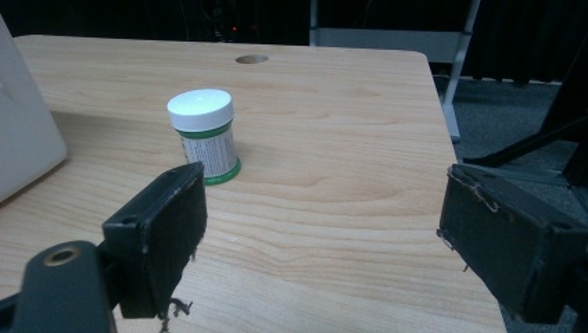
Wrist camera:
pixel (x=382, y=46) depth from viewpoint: 150.9 cm
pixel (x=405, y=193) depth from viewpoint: 19.7 cm
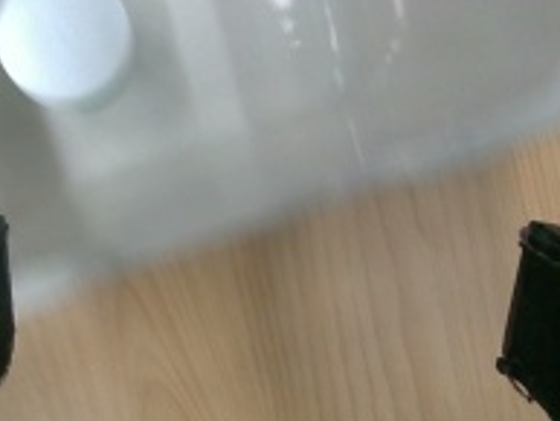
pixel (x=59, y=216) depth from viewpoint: 24.1 cm
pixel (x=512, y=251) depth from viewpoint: 29.3 cm
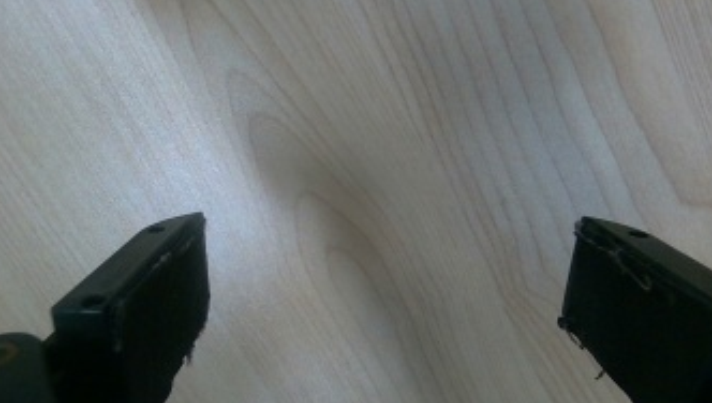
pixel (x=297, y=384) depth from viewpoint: 16.9 cm
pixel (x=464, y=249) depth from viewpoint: 16.5 cm
